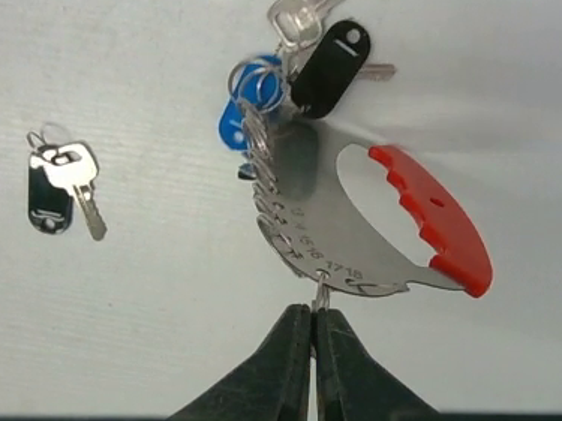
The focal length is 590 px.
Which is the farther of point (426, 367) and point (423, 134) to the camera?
point (426, 367)

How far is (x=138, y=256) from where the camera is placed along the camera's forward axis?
32.7 cm

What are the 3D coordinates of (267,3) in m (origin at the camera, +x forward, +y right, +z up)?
(0.276, -0.006, 0.094)

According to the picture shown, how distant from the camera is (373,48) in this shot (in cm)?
27.8

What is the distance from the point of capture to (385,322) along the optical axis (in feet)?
1.08

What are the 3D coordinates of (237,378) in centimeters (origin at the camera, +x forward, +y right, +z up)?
(9.5, -0.7, -2.7)

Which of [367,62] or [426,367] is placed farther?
[426,367]

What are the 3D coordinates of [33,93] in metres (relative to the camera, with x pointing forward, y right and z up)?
(0.300, -0.120, 0.057)

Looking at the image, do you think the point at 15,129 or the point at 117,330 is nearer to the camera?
the point at 15,129

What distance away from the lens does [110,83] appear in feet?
0.97

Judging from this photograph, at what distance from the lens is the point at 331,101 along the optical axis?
0.918 ft

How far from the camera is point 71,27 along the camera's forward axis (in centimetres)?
28.7

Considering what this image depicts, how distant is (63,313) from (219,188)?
12.2cm

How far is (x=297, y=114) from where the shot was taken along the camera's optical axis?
0.29 metres

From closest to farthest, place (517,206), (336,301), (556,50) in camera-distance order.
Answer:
(556,50) < (517,206) < (336,301)

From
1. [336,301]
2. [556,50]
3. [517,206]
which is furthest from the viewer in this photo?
[336,301]

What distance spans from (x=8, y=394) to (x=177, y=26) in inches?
9.74

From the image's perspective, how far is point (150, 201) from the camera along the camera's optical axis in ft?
1.03

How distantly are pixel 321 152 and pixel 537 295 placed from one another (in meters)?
0.15

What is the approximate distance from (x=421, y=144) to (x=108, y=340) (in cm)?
21.0

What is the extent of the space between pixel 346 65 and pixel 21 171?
0.17 m

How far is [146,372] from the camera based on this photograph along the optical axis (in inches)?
13.95
